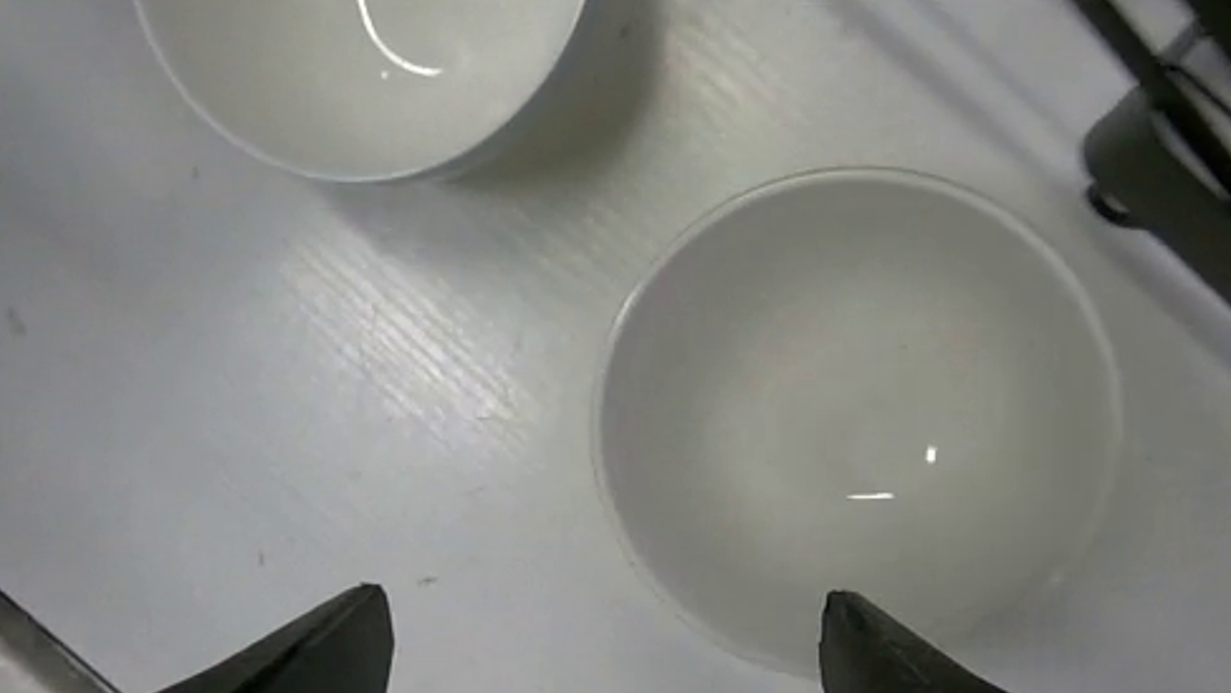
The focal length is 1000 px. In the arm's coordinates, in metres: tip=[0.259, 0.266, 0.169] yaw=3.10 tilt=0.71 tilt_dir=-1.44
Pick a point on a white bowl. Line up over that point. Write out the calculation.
White bowl: at (855, 403)
Where the gripper would land: (684, 479)
Offset right in the image ≈ 0.045 m
Offset up in the image ≈ 0.017 m
Image right, in the arm's axes = (cos(yaw), sin(yaw)) = (cos(3.10), sin(3.10)) = (-0.999, 0.042)
Image up, in the arm's axes = (-sin(yaw), cos(yaw)) = (-0.042, -0.999)
Move = offset right × image right + offset up × image up = 0.045 × (-0.999, 0.042) + 0.017 × (-0.042, -0.999) = (-0.046, -0.015) m
New position = tip + move = (0.259, 0.266) + (-0.046, -0.015) = (0.213, 0.251) m
Length of the move = √((-0.046)² + (-0.015)²) = 0.048 m
Lined up to begin with (within 0.02 m)? 0.048 ≥ 0.02, so no
